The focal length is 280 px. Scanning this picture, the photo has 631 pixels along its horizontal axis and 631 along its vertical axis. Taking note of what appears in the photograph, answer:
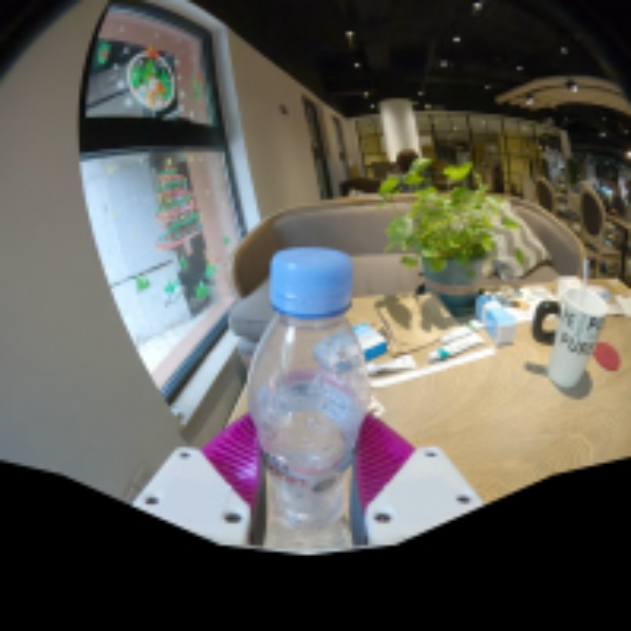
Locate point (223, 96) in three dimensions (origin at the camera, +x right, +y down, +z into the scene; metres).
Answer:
(-0.587, -1.402, 1.283)

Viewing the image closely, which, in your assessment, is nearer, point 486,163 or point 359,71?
point 359,71

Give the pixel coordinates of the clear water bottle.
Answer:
(309, 404)

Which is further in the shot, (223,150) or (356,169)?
(356,169)

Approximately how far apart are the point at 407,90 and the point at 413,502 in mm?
5911

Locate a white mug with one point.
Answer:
(578, 334)

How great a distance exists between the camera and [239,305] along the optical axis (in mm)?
1176

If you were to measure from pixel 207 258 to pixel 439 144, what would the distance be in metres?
5.899

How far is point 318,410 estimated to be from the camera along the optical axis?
0.316 feet

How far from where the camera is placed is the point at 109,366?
0.583m

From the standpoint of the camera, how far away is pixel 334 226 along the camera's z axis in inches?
56.95

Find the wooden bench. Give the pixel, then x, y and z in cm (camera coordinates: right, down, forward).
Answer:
(524,426), at (26.7, 14.5, 25.1)

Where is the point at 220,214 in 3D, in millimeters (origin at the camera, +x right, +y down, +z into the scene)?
(-559, -593, 1485)

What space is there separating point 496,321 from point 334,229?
1173 millimetres

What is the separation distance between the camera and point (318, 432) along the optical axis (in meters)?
0.098

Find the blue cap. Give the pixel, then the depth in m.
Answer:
[312, 280], 0.088 m

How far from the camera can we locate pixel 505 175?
4.541 m

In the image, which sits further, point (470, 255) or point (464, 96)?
point (464, 96)

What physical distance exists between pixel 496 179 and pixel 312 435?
6.897 m

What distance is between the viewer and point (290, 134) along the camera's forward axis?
2.366 meters

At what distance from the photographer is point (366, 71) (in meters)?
3.260

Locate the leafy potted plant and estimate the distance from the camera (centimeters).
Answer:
(455,229), 42.1 centimeters
